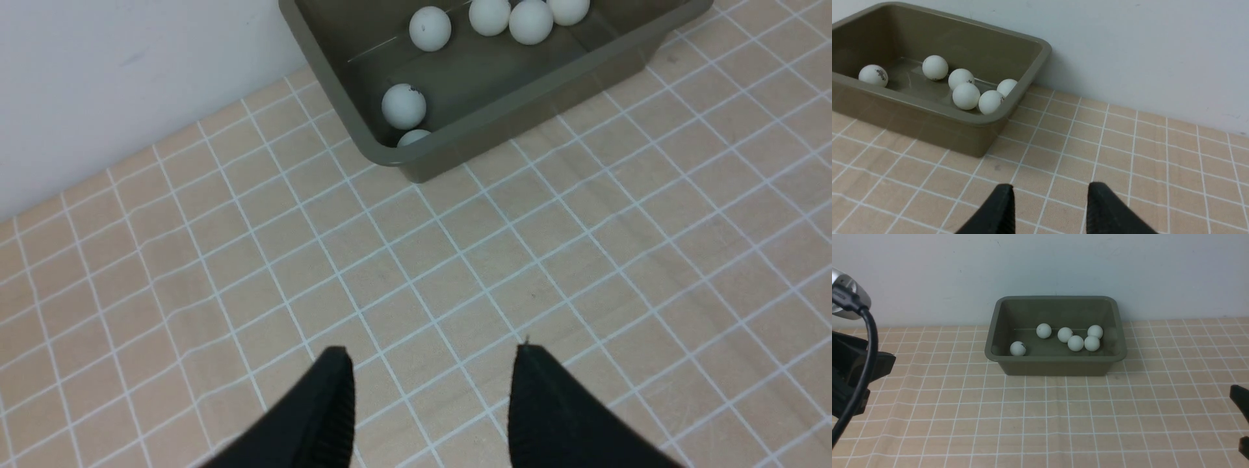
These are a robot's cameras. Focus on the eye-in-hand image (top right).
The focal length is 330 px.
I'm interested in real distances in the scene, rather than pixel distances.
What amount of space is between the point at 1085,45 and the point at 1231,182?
0.947 feet

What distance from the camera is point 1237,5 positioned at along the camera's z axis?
432mm

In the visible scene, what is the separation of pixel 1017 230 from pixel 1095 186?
275 mm

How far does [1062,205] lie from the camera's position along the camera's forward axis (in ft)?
1.30

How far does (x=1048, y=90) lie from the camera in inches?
22.89

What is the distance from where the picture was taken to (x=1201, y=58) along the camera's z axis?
0.49 meters

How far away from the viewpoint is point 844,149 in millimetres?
423

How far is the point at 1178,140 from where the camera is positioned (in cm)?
51.6

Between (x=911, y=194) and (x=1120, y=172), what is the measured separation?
265 mm

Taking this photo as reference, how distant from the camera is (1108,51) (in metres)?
0.52

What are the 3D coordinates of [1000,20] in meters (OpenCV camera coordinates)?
(-0.065, -0.156, 0.538)

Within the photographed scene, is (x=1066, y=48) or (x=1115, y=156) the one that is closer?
(x=1115, y=156)

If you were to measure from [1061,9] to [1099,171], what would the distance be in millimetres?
245

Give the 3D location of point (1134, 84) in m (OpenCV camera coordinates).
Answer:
(0.154, -0.053, 0.542)

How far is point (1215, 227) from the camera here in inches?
15.63

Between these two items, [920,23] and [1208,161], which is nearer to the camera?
[1208,161]

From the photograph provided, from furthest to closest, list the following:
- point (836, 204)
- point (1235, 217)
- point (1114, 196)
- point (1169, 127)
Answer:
1. point (1169, 127)
2. point (1235, 217)
3. point (836, 204)
4. point (1114, 196)

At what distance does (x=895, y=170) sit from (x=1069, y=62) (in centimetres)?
30.9

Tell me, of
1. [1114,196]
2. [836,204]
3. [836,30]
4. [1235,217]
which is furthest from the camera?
[836,30]

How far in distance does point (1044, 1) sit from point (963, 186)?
0.29m

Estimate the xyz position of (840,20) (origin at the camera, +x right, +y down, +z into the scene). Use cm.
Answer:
(-29.3, -14.1, 49.1)

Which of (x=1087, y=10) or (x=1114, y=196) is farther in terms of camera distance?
(x=1087, y=10)

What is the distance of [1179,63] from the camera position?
50.1 centimetres
